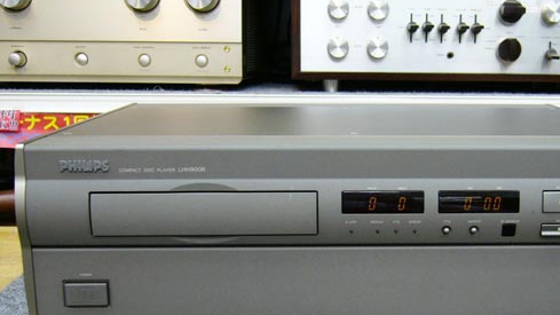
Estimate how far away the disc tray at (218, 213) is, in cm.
52.2
